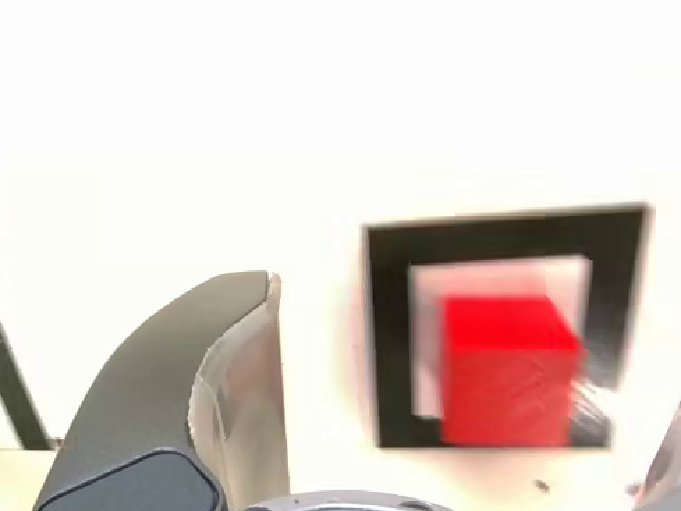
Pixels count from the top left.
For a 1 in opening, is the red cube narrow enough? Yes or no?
no

